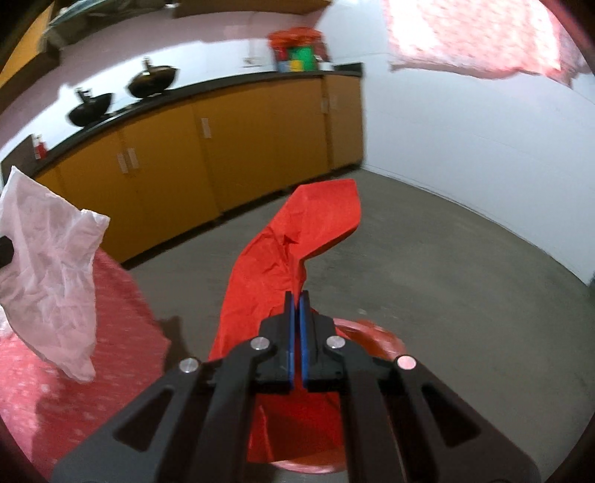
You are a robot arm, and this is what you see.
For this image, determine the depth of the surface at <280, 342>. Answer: 81 millimeters
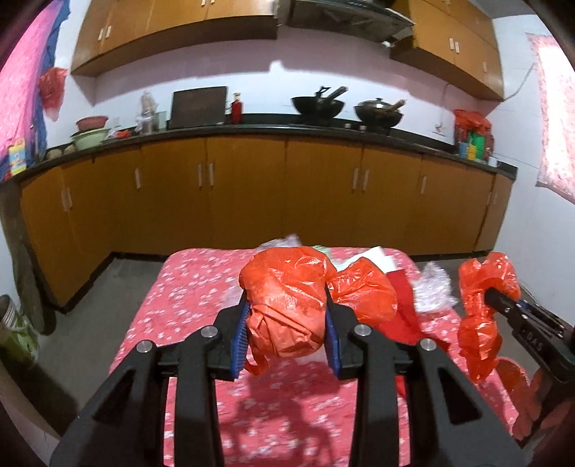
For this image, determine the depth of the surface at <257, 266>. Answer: 118 millimeters
